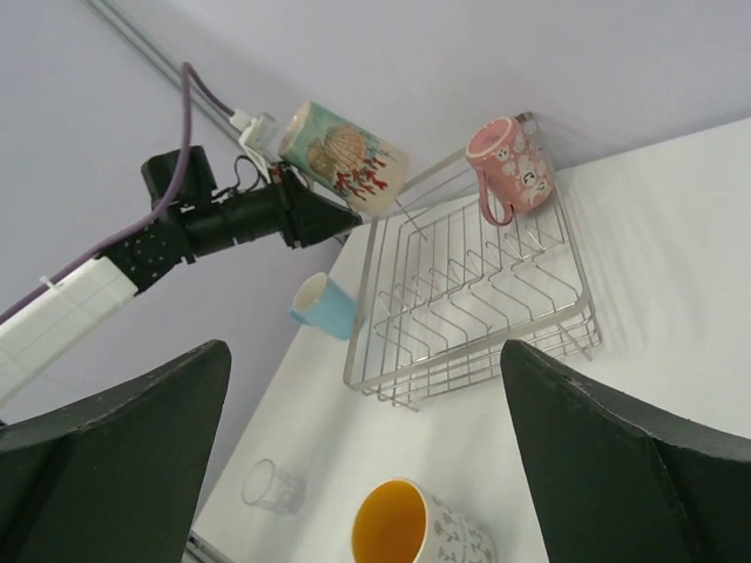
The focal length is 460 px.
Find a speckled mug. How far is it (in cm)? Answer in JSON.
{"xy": [403, 524], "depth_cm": 44.7}
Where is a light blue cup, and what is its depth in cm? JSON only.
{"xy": [322, 305], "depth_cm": 76.8}
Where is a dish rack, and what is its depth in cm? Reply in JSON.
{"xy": [454, 286], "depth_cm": 71.3}
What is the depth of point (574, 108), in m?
0.654
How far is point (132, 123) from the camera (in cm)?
84.4
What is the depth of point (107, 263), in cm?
44.8
